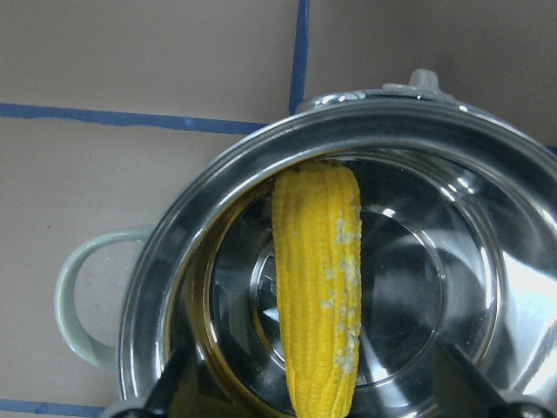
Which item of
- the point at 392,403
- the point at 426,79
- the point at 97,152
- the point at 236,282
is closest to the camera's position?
the point at 426,79

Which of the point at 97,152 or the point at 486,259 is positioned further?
the point at 97,152

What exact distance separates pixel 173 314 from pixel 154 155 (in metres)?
0.151

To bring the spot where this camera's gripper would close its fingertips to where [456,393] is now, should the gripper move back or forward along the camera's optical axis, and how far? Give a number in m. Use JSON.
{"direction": "back", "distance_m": 0.033}

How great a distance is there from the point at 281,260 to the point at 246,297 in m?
0.052

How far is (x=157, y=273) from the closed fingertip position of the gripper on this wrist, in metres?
0.077

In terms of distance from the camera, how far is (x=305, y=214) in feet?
0.699

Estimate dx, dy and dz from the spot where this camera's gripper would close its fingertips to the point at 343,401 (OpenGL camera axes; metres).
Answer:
(0.023, -0.052, -0.071)

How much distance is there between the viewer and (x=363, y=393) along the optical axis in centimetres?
28.3

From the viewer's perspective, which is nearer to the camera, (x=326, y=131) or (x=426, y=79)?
(x=326, y=131)

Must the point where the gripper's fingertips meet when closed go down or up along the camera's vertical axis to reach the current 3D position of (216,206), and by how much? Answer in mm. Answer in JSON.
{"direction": "up", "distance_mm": 59}

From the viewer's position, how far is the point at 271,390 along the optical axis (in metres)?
0.255

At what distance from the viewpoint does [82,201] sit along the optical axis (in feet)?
1.026

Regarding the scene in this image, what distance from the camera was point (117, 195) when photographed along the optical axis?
1.023 feet

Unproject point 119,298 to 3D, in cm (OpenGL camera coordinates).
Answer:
(-12.9, -7.0, -32.3)

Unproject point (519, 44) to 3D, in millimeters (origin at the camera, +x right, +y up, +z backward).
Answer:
(173, 120, -292)

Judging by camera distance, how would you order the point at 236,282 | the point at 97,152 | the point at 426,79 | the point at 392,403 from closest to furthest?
the point at 426,79
the point at 236,282
the point at 392,403
the point at 97,152

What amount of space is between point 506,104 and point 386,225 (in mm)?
132

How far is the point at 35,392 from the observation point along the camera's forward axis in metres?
0.335

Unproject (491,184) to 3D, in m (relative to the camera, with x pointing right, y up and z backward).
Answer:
(0.104, 0.013, -0.200)

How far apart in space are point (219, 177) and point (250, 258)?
0.096 meters

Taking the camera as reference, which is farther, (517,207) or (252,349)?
(252,349)

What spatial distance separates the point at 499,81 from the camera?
0.295m

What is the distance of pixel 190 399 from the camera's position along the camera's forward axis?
0.446ft

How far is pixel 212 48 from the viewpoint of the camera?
0.968 feet

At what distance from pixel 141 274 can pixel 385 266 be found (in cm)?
16.6

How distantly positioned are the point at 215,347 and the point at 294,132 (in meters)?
0.141
